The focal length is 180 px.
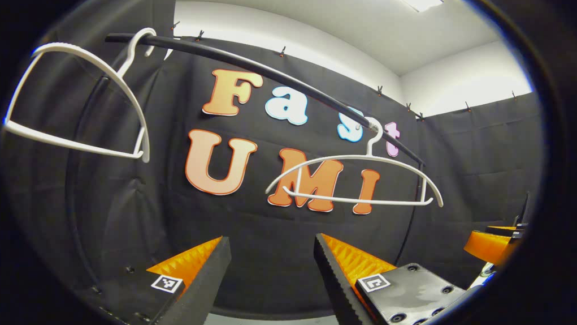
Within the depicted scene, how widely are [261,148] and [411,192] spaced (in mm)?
1022

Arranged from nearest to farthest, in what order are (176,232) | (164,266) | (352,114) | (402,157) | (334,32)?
(164,266) < (352,114) < (176,232) < (402,157) < (334,32)

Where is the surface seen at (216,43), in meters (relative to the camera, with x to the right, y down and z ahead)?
(-0.412, -0.800, 0.791)

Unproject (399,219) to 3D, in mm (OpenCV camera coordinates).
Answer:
(677, 392, 898)

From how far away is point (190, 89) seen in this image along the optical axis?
0.751 m

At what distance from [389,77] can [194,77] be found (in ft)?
6.673

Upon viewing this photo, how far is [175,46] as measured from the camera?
0.517 ft

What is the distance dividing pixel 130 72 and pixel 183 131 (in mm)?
437

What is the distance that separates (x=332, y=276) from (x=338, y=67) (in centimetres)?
168.7

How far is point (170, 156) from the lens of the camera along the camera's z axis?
2.424ft

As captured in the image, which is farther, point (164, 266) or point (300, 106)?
point (300, 106)

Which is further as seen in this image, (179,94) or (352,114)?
(179,94)

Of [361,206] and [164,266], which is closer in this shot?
[164,266]

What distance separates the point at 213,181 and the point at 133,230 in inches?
20.34

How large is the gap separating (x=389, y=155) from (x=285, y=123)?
647 millimetres

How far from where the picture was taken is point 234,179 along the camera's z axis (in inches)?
29.92

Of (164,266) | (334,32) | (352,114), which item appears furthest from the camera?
(334,32)

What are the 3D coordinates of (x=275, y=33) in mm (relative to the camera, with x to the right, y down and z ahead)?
(-79, -1244, 1164)

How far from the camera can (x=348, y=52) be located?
1.446 meters

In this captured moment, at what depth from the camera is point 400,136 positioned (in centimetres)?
101.4

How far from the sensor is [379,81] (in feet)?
5.133

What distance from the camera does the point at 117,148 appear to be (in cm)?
50.7

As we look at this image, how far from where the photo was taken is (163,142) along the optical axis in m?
0.726
